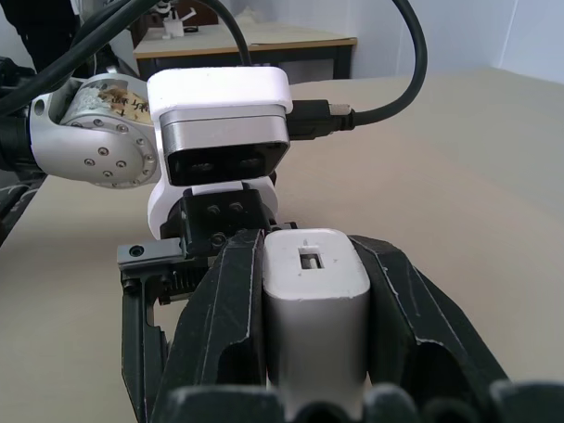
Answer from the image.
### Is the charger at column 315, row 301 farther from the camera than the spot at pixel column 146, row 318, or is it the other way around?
The spot at pixel column 146, row 318 is the more distant one.

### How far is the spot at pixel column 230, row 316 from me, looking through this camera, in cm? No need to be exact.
Approximately 6cm.

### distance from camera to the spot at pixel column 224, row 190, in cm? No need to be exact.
The camera is 17cm from the spot at pixel column 224, row 190.

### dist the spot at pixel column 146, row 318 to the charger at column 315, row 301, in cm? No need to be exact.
I get 9cm.

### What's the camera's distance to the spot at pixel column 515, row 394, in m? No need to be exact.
About 0.05m from the camera.

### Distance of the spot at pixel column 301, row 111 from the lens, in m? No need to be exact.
Around 0.14m.

